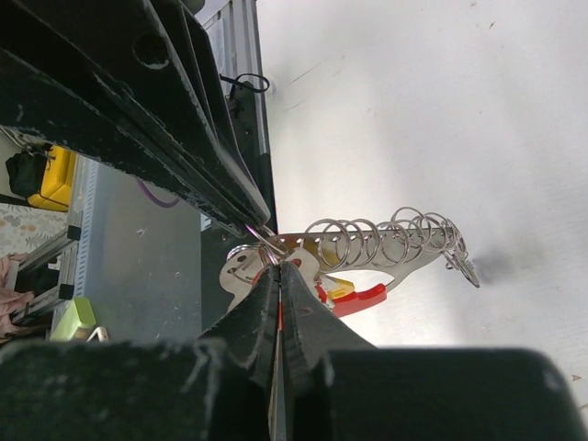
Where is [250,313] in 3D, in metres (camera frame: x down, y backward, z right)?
(0.022, -0.094, -0.010)

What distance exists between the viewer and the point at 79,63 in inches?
3.53

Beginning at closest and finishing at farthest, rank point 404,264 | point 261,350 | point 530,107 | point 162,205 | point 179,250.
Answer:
point 261,350
point 404,264
point 530,107
point 179,250
point 162,205

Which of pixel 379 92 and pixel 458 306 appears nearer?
pixel 458 306

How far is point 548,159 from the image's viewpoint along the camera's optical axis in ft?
1.023

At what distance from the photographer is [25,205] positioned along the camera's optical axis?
7.949 ft

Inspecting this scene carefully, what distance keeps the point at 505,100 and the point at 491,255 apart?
13.7cm

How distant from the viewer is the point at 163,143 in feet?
0.381

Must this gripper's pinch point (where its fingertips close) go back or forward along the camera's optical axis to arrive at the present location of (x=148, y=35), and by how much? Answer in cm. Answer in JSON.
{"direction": "back", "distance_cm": 5.7}

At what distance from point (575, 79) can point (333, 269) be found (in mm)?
279

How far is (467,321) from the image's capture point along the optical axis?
1.031ft

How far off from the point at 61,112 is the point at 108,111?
0.037 feet

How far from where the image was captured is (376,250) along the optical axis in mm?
193

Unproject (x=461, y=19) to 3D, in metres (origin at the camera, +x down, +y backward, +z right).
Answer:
(-0.198, -0.395, 0.165)

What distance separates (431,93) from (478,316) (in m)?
0.216

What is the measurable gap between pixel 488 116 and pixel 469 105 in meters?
0.022

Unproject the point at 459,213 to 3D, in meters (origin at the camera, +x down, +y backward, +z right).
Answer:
(-0.006, -0.342, 0.141)

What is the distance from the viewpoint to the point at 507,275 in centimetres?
30.6

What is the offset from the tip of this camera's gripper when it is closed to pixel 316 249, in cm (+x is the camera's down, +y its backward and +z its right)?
(-0.7, -2.4, 1.5)

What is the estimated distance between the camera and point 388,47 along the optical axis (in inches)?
17.46

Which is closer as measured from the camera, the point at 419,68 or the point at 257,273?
the point at 257,273

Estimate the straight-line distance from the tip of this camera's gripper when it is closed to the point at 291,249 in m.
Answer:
0.016

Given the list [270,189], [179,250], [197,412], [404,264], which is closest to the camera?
[197,412]

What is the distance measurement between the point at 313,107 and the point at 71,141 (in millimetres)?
412

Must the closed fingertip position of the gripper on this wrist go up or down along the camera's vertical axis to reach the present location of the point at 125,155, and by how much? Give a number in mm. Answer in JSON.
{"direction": "up", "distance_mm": 38}

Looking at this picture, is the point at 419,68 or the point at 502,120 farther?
the point at 419,68

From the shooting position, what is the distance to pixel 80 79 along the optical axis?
3.64 inches
